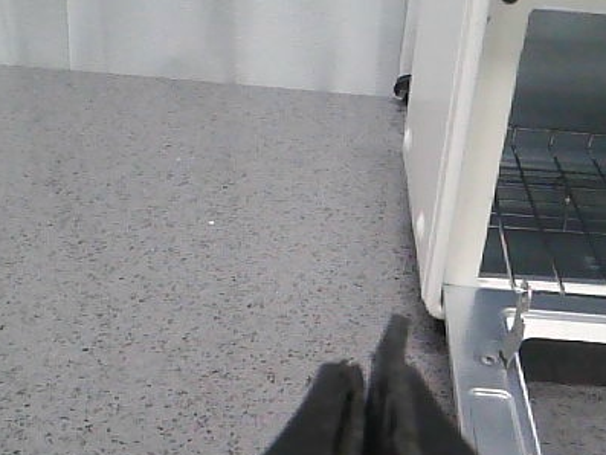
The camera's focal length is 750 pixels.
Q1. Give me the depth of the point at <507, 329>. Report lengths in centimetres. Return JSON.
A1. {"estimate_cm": 35.2}

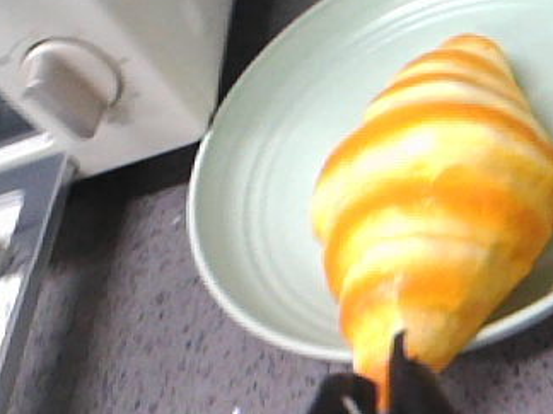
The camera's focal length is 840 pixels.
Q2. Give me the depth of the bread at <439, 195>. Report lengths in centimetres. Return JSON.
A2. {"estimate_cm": 23.1}

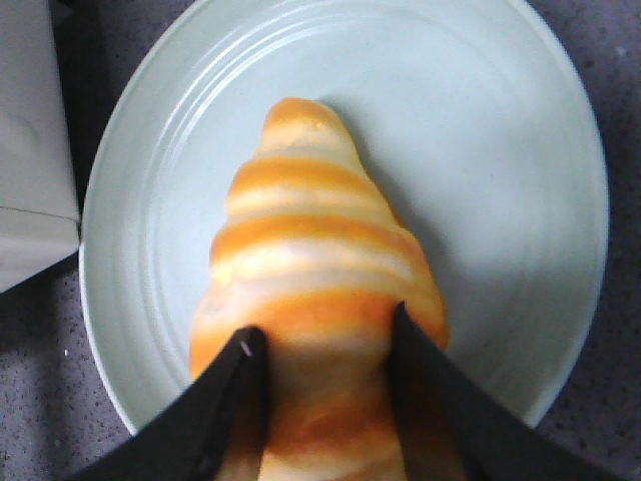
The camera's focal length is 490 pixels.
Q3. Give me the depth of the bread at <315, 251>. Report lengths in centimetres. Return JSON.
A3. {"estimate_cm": 12.0}

